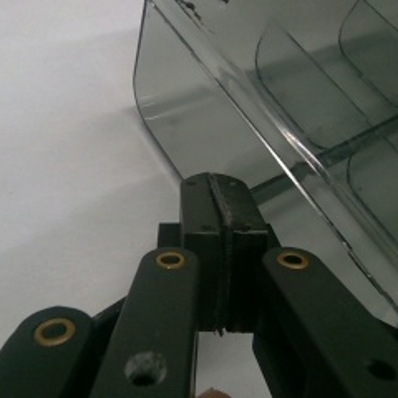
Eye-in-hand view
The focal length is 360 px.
- Give the 3D distance separating the point at (249,365) and the point at (93,88).
A: 51.2 centimetres
B: 18.1 centimetres
C: 30.4 centimetres
D: 10.7 centimetres
- D
- Give the 3D distance separating the point at (30,304) and the point at (45,287).
- 0.6 centimetres
- Give the 3D distance separating the point at (150,223) and the point at (150,108).
A: 2.6 centimetres
B: 4.0 centimetres
- B
